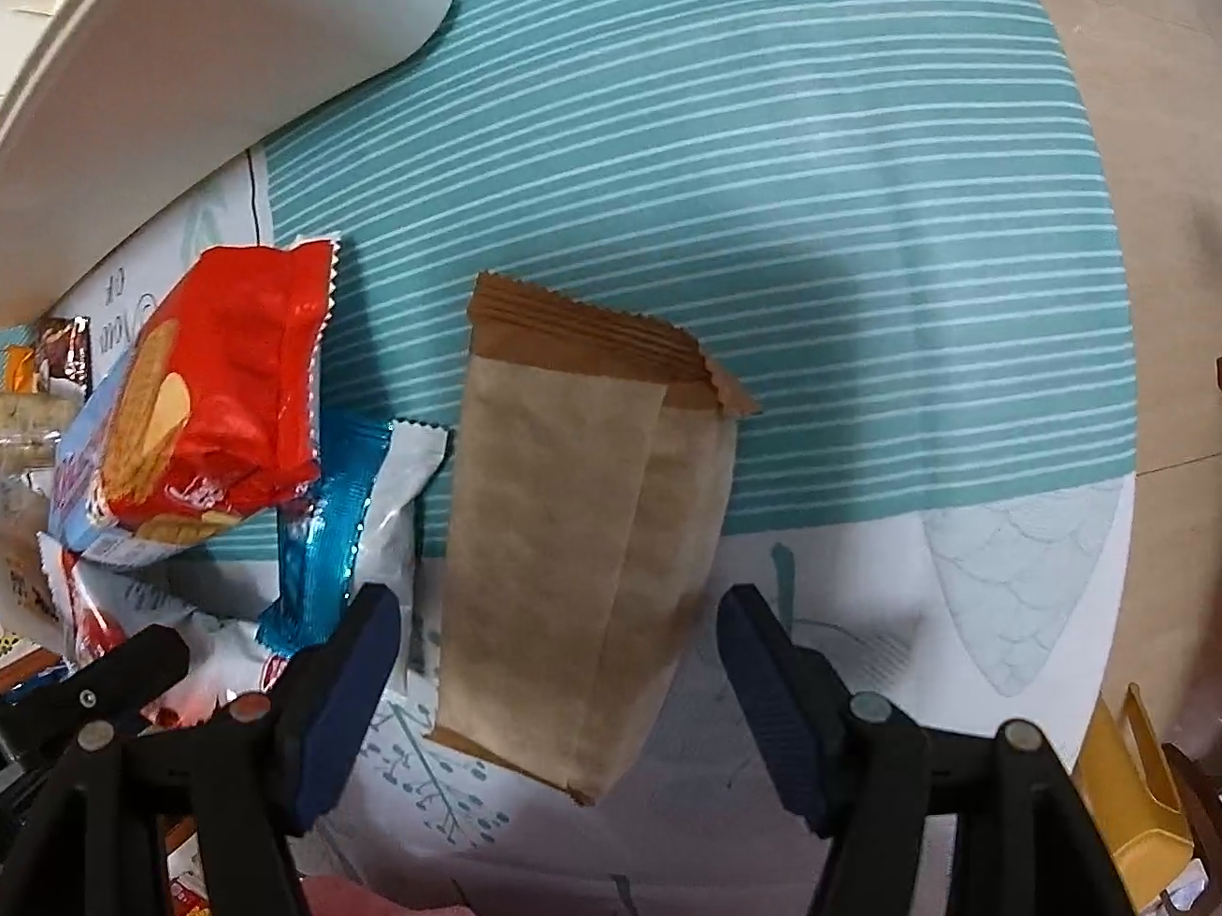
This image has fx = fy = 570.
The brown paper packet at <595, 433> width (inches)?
2.3 inches
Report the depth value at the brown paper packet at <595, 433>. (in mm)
113 millimeters
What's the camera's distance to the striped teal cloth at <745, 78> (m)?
0.097 meters
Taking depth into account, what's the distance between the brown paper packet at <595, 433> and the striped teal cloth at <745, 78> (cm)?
8.1 centimeters
